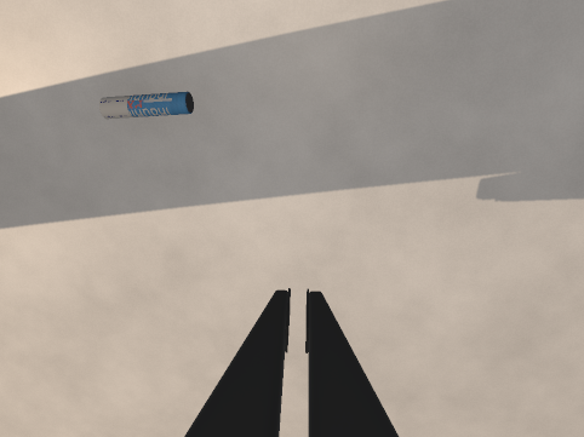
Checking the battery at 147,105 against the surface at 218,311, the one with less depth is the battery at 147,105.
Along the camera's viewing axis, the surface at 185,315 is 27.4 cm out.
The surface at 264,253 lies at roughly 24.6 cm from the camera.
